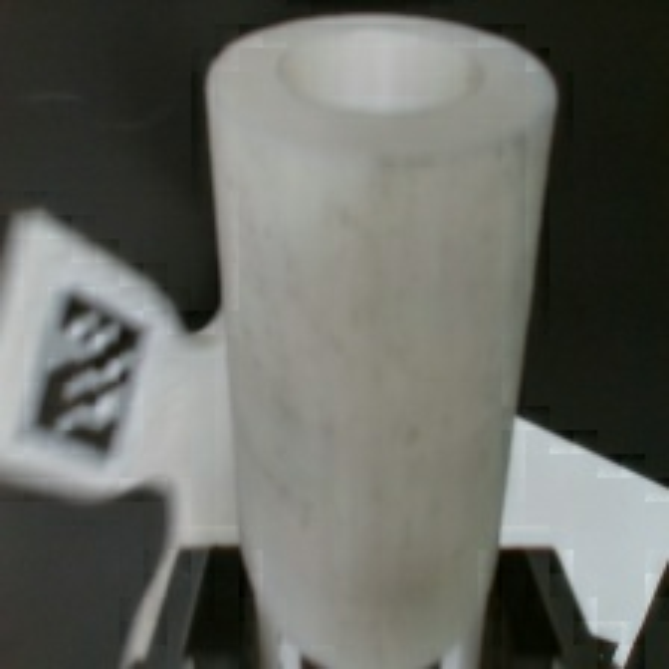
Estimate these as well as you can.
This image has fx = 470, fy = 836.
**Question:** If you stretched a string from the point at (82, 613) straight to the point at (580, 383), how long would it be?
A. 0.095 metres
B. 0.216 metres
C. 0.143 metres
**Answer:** B

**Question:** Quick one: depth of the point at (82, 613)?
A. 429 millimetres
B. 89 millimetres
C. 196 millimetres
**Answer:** C

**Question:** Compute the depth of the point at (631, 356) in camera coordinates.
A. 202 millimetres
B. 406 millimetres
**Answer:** A

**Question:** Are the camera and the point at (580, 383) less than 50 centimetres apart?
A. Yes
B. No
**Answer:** A

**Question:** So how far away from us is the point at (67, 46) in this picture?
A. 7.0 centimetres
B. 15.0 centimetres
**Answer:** B

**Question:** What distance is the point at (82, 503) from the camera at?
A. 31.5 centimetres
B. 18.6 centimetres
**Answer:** B

